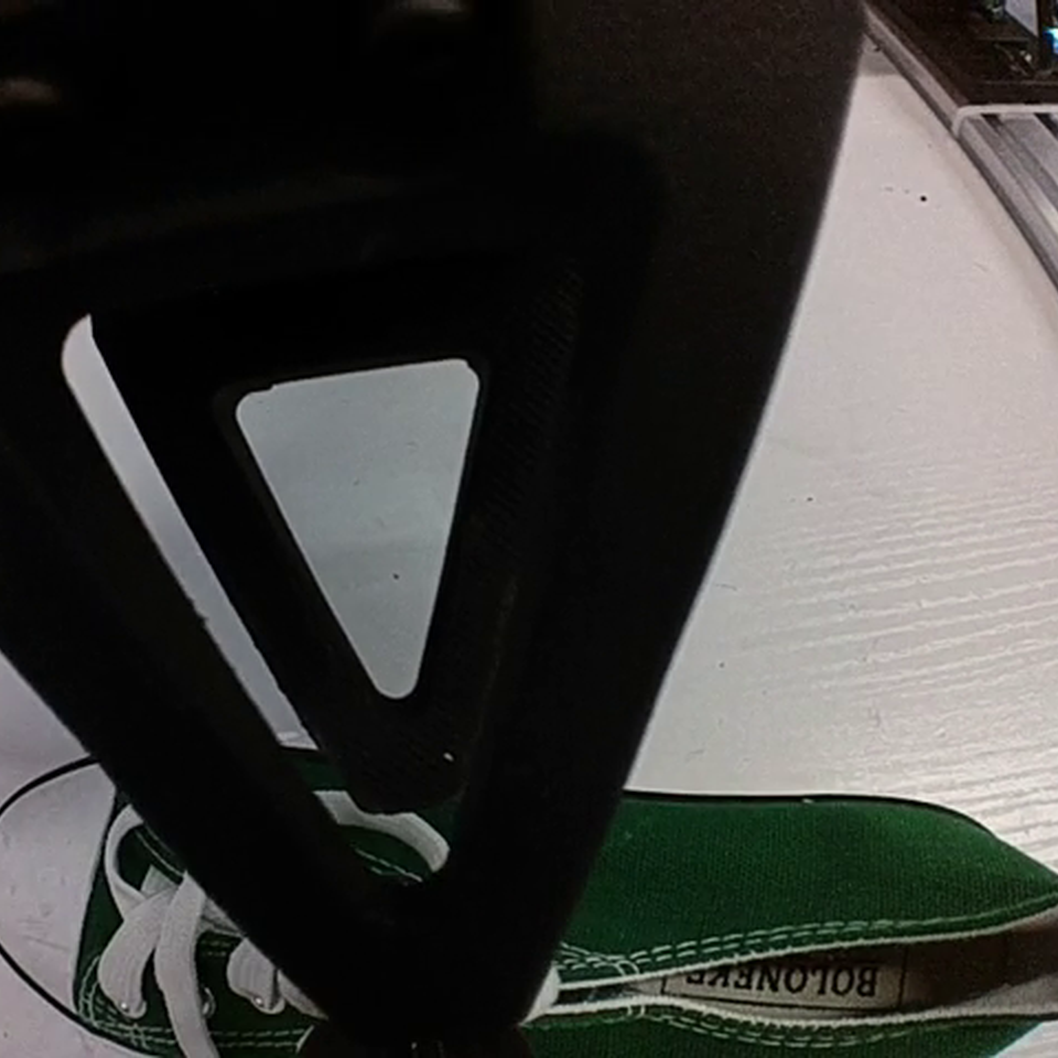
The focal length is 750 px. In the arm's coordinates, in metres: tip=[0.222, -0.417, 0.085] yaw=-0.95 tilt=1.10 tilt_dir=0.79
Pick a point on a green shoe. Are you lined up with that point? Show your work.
Green shoe: at (856, 926)
Where the gripper would land if lowered straight down: (426, 895)
Error right in the picture: about 0.061 m
Error up in the picture: about -0.011 m
Picture right, in the arm's axes = (cos(yaw), sin(yaw)) = (cos(-0.95), sin(-0.95)) = (0.582, -0.813)
Picture up, in the arm's axes = (-sin(yaw), cos(yaw)) = (0.813, 0.582)
Move = error right * picture right + error up * picture up = 0.061 * (0.582, -0.813) + (-0.011) * (0.813, 0.582) = (0.027, -0.056) m
New position = tip + move = (0.222, -0.417) + (0.027, -0.056) = (0.249, -0.473) m
Distance to move = sqrt(0.027^2 + (-0.056)^2) = 0.062 m
Lined up (within 0.02 m)? 0.062 >= 0.02, so no
